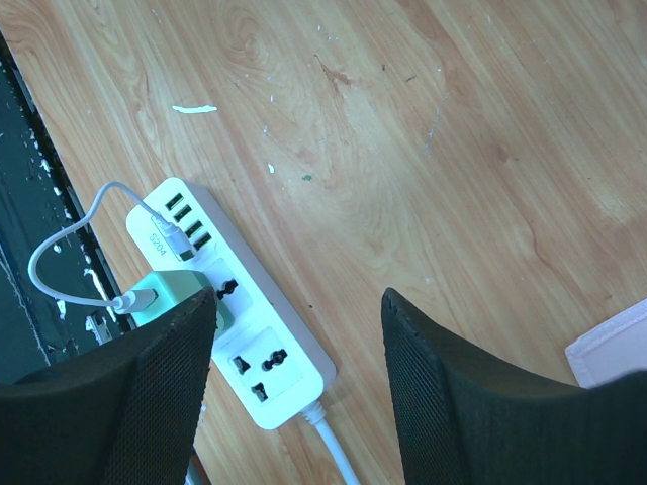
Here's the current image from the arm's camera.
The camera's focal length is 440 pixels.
Compute the depth of the mint-green charger at (159, 299) in camera coordinates.
A: 31.5cm
B: 21.0cm
B
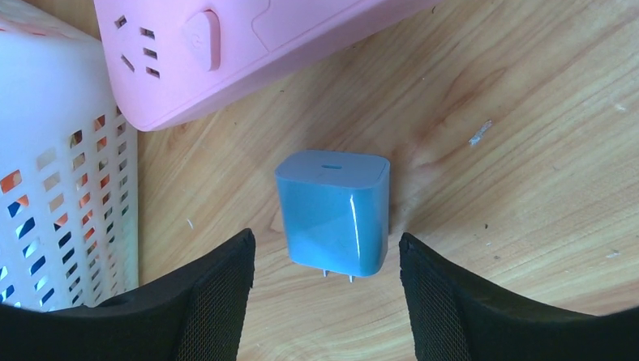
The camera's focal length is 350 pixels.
Compute the depth of the pale wood-grain counter at (529, 151) in camera coordinates.
A: 6.9cm
B: 19.6cm
C: 11.6cm
C
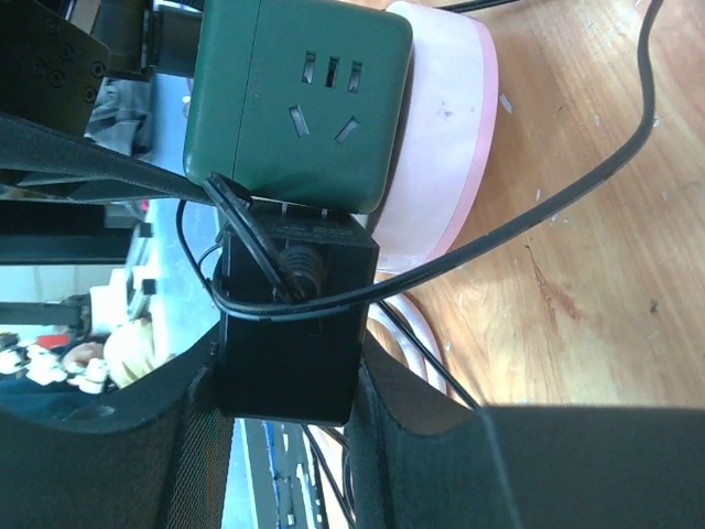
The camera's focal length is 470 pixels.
Compute the depth of the spot at pixel (595, 36) in camera coordinates.
A: 4.4cm
B: 15.2cm
C: 8.2cm
B
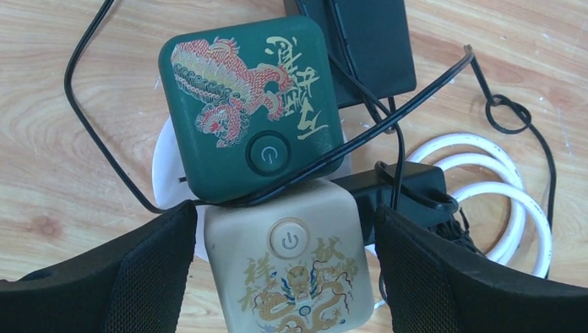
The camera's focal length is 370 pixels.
Compute the depth of the spot at pixel (579, 46) in camera coordinates.
A: 14.3cm
B: 8.2cm
C: 4.7cm
D: 24.9cm
D
